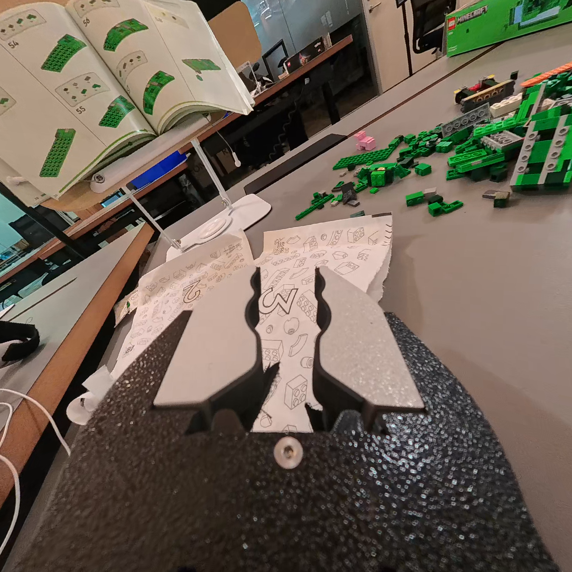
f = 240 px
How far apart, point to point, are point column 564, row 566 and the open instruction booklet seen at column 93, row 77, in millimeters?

543 mm

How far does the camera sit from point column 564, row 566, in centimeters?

8.1 cm

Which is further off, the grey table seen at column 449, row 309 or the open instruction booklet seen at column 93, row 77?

The open instruction booklet

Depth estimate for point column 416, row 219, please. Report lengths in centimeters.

23.5 cm

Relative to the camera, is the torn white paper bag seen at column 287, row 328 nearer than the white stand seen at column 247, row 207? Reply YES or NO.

YES

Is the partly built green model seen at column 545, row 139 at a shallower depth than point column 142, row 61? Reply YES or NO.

YES

